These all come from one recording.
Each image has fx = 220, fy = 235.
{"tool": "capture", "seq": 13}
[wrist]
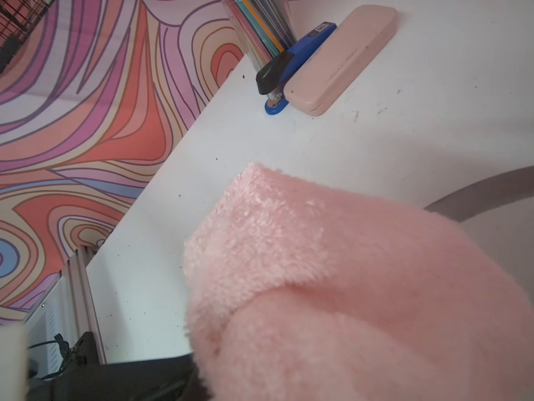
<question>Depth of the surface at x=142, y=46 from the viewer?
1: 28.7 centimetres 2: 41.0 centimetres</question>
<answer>2</answer>
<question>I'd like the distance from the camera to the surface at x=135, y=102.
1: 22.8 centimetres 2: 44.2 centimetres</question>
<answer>2</answer>
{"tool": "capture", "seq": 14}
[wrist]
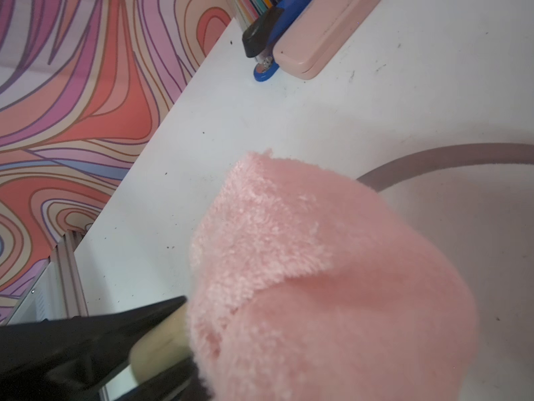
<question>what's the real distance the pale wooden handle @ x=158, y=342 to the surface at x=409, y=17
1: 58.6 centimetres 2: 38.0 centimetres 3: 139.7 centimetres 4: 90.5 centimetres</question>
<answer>2</answer>
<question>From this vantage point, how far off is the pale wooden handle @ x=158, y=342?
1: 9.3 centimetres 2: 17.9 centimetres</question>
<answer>1</answer>
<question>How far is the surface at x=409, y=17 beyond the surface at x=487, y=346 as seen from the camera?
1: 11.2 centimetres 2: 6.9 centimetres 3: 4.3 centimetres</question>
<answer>1</answer>
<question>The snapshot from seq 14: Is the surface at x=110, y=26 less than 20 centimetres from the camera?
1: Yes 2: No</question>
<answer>2</answer>
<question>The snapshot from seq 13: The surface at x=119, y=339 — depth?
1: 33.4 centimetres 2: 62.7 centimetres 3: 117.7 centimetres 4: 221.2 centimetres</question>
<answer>1</answer>
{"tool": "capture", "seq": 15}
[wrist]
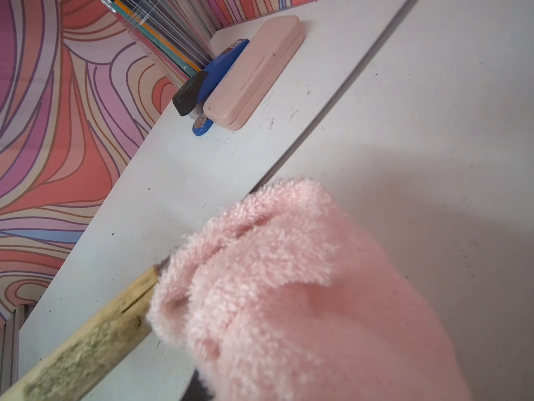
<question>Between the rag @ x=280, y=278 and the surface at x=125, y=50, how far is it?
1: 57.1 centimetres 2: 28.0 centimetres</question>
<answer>1</answer>
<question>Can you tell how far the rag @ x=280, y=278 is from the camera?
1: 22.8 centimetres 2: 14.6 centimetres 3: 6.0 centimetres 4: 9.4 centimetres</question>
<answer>3</answer>
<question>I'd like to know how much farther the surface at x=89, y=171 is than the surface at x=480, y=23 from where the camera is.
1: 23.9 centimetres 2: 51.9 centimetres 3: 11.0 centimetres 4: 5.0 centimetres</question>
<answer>1</answer>
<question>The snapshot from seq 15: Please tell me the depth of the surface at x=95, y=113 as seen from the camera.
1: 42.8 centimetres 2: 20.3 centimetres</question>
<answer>1</answer>
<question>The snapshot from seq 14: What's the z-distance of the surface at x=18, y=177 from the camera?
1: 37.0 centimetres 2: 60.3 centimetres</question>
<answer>1</answer>
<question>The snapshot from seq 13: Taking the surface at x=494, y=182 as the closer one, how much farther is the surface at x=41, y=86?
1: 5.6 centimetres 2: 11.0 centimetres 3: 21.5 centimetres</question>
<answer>2</answer>
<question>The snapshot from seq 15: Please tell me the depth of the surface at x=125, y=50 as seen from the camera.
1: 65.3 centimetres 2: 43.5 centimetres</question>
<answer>2</answer>
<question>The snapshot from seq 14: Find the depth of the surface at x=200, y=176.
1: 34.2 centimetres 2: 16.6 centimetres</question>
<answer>1</answer>
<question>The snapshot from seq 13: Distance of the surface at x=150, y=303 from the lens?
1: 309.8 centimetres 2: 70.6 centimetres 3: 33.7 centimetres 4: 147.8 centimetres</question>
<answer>3</answer>
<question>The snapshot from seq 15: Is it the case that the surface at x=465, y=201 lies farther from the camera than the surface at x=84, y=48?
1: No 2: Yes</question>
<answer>1</answer>
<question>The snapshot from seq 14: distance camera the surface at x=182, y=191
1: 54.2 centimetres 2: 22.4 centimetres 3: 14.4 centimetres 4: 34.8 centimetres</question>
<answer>4</answer>
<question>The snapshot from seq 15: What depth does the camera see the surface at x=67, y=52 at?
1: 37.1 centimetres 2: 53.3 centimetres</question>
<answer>1</answer>
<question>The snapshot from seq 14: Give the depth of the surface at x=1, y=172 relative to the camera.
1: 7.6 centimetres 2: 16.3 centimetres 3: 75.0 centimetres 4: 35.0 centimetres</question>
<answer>4</answer>
